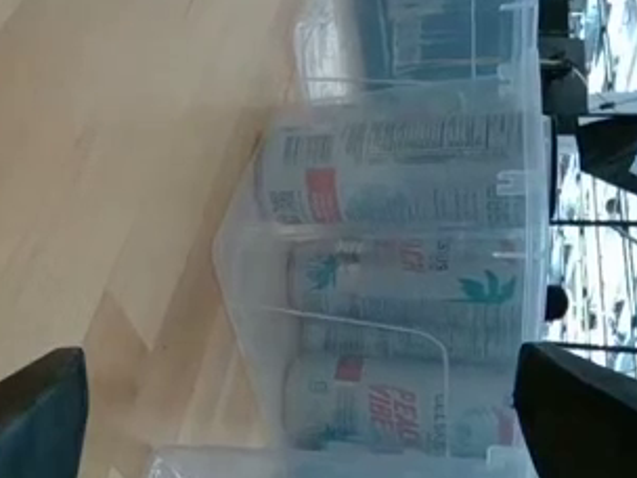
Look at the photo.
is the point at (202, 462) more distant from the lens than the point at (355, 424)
no
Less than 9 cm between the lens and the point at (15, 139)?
no
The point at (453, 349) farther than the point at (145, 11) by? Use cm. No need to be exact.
8 cm
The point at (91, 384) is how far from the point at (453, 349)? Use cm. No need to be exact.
18 cm
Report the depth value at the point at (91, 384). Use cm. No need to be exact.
22 cm
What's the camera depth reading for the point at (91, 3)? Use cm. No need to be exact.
22 cm
